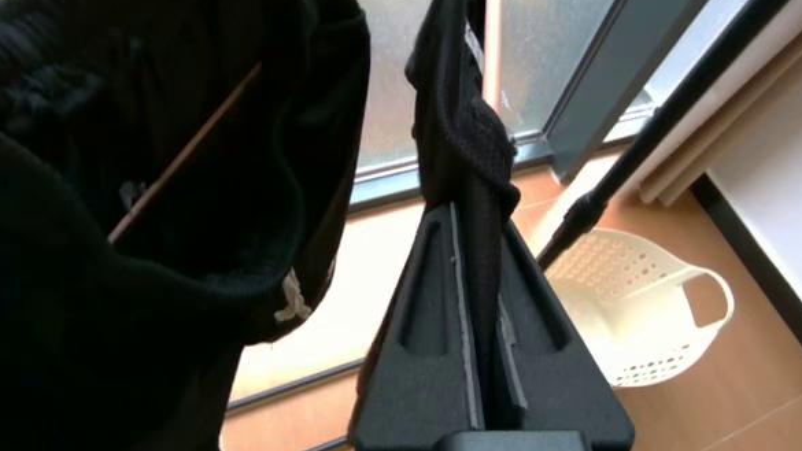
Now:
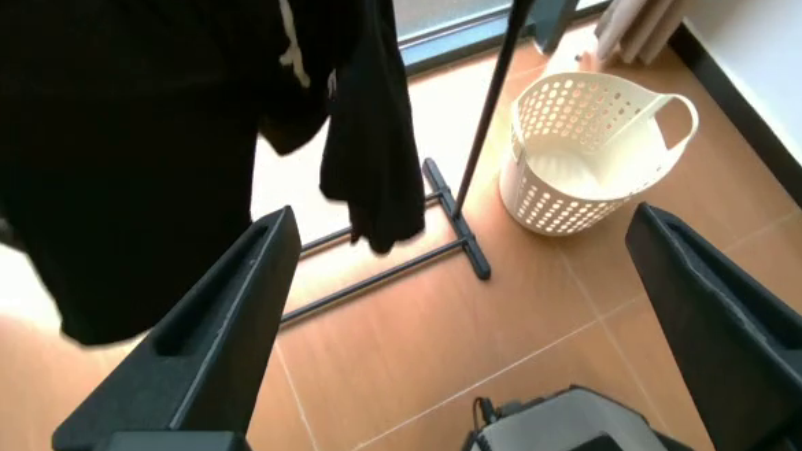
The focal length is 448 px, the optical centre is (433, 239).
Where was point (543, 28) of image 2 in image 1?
[563, 159]
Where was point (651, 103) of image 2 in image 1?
[679, 272]
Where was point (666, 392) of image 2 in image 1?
out of view
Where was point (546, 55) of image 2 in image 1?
[562, 186]
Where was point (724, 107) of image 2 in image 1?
[743, 258]
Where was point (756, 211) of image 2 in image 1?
[780, 381]
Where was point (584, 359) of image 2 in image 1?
out of view
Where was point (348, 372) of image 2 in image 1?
out of view
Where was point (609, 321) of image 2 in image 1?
out of view
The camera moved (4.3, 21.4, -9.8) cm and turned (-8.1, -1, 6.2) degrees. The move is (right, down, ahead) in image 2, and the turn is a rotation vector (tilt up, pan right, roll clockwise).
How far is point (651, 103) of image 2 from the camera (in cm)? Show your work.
Same point in image 1: (679, 272)
Lens distortion: small
Corrected for the turn = (679, 272) rotated by (8.1, 1, -6.2) degrees = (689, 181)
Disparity in y = 181 - 103 = 78 px
Pixels from centre = 181 - 239 = -58 px
Depth = (focal length * move down - pixels from centre * move ahead) / disparity = (448 * 21.4 - (-58) * (-9.8)) / 78 = (9587.2 - 568.4) / 78 = 9018.8 / 78 = 115.6 cm
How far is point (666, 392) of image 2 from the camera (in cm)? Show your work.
Same point in image 1: out of view, so can't triangulate
Depth by eye: about 120.6 cm
